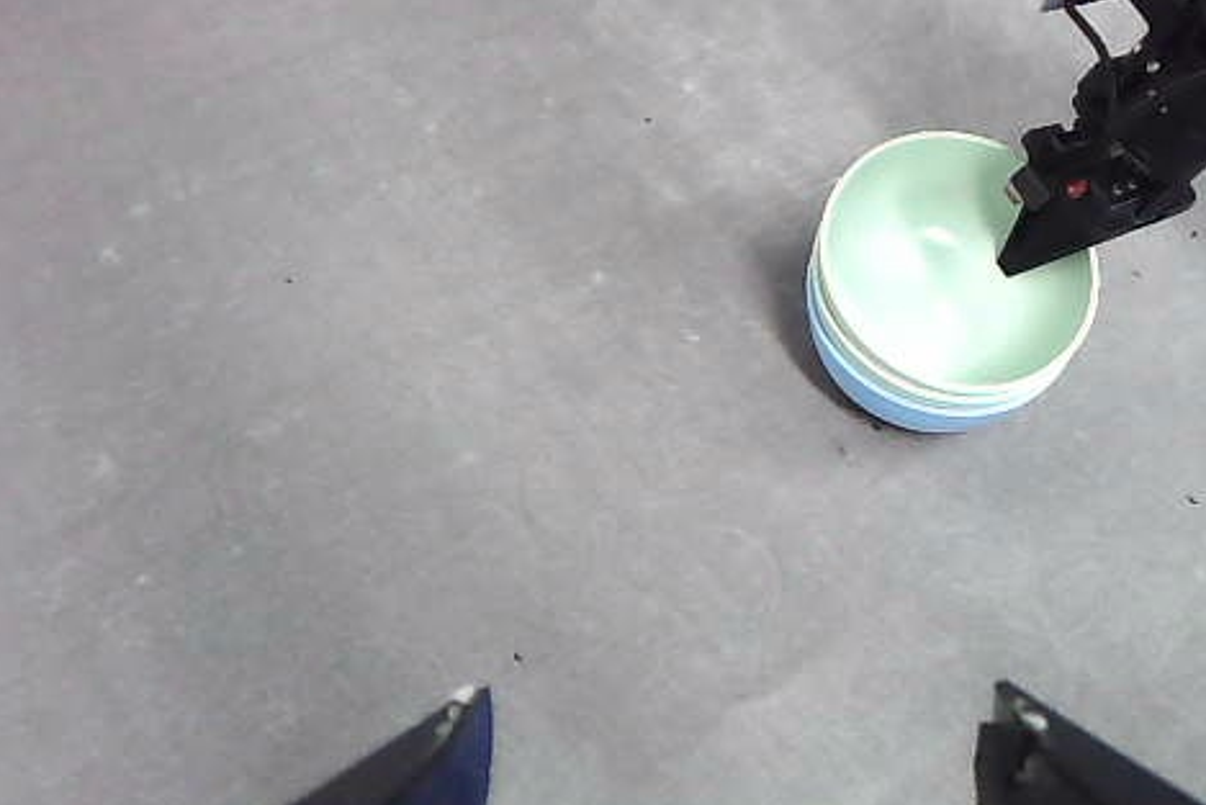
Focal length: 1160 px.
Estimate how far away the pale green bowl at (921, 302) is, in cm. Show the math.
Physical size: about 14.7 cm
Edges: (859, 160), (1039, 388)
Apparent size = sqrt((1039 - 859)^2 + (388 - 160)^2) = 290 px
Distance = focal length * physical size / apparent size = 1160 * 14.7 / 290 = 58.8 cm
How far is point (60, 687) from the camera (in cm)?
48.8
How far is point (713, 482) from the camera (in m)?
0.576
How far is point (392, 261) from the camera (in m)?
0.623
